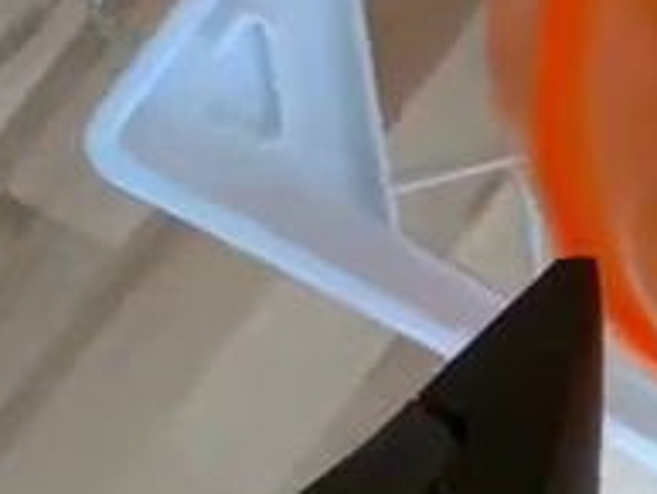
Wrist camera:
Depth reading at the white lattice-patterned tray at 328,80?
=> The white lattice-patterned tray at 328,80 sits about 179 mm away.
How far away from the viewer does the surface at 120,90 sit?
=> Somewhere near 164 mm.
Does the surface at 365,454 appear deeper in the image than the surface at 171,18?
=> no
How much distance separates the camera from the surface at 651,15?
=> It's 125 mm away.
